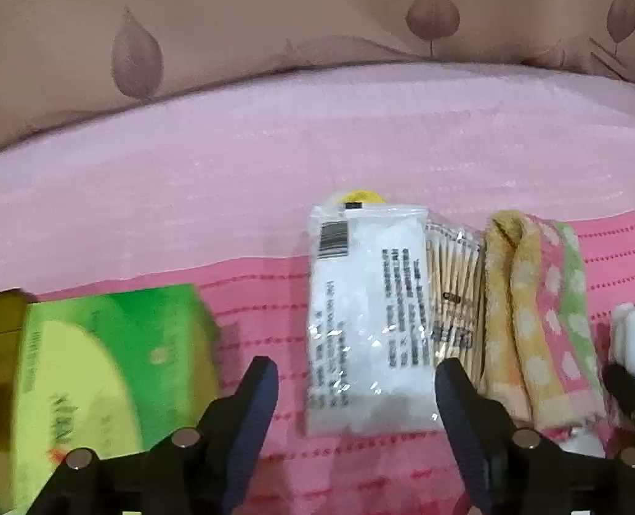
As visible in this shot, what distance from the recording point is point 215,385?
0.166 metres

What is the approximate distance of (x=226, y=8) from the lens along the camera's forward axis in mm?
269

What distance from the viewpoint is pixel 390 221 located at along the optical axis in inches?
6.93

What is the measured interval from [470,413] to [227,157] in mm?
252

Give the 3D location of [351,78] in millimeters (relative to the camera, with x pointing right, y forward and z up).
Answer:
(29, 326, 169)

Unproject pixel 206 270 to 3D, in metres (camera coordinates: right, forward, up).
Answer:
(-0.068, 0.224, -0.008)

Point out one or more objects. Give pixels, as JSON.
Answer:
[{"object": "clear packet", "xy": [371, 325]}]

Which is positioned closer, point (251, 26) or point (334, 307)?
point (334, 307)

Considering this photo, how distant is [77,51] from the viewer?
0.264m

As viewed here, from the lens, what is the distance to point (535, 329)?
0.525 feet

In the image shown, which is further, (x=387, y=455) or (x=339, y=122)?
(x=339, y=122)

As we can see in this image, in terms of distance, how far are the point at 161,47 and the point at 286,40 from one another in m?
0.115

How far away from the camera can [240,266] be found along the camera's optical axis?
0.732ft

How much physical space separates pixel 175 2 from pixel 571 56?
16.47 inches

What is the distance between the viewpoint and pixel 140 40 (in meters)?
0.274

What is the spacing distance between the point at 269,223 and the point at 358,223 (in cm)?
8.2

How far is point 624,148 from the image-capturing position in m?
0.271
